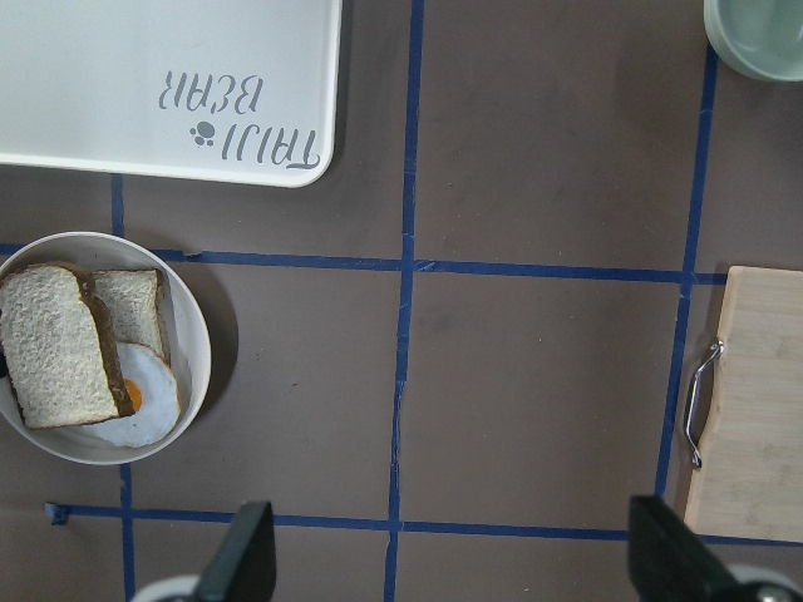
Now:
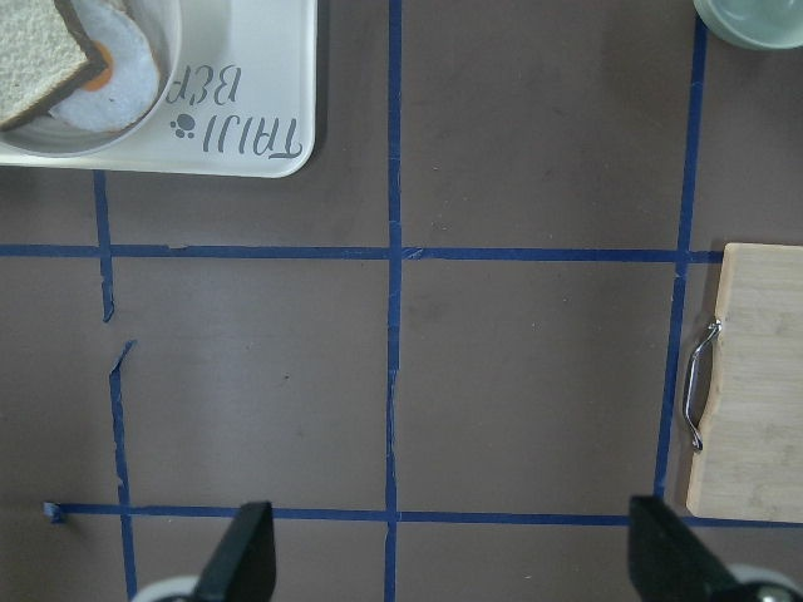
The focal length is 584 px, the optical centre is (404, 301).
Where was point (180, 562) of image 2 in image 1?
[180, 564]
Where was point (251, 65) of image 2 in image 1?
[273, 76]
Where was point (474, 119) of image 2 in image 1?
[490, 137]
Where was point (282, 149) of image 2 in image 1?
[300, 160]
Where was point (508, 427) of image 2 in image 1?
[512, 440]
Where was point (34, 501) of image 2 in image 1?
[35, 501]
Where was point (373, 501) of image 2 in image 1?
[375, 510]
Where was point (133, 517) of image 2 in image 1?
[135, 520]
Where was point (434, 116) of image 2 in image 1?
[451, 132]
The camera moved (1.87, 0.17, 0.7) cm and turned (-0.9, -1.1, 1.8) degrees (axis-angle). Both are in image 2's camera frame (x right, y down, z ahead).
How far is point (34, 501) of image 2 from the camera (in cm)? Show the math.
Match in image 1: (35, 501)
Lens distortion: small
Corrected for the turn = (35, 501) rotated by (0.9, 1.1, -1.8) degrees = (59, 500)
Disparity in x = 59 - 34 = 25 px
Pixels from centre = 59 - 404 = -345 px
Depth = (focal length · move right - pixels from centre · move ahead) / disparity = (584 · 1.87 - (-345) · 0.7) / 25 = (1092.08 - (-241.5)) / 25 = 1333.58 / 25 = 53.3 cm
